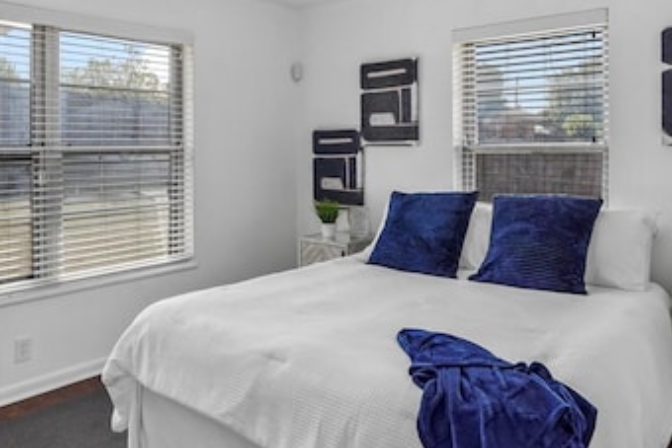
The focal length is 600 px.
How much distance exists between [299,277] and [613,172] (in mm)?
1838

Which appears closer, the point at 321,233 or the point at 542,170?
the point at 542,170

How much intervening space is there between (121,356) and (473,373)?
1426 mm

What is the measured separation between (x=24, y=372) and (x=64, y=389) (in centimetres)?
24

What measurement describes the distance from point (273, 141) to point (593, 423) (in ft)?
10.9

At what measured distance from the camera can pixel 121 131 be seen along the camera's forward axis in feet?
12.1

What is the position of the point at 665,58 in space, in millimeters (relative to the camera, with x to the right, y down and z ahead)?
(1697, -868, 3104)

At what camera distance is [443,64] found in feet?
12.8

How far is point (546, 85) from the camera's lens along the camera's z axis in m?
3.59

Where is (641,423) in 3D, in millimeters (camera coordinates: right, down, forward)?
(970, 622, 2068)

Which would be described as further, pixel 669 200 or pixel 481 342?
pixel 669 200

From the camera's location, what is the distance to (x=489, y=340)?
7.25 feet

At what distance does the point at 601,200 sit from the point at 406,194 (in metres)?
1.04

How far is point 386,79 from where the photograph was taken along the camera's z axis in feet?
13.7

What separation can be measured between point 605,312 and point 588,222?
61 centimetres

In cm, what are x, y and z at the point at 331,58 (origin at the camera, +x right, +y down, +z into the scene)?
(-4, -129, 452)

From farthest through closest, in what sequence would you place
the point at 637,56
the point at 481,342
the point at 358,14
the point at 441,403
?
1. the point at 358,14
2. the point at 637,56
3. the point at 481,342
4. the point at 441,403

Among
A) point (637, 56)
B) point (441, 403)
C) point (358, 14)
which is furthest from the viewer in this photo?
point (358, 14)

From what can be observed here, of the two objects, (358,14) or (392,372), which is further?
(358,14)

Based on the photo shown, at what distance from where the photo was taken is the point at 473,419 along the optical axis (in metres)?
1.58

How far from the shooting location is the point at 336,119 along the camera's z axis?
4528 mm

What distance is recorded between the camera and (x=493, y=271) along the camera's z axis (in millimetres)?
3059

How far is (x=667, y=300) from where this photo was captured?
2.98m
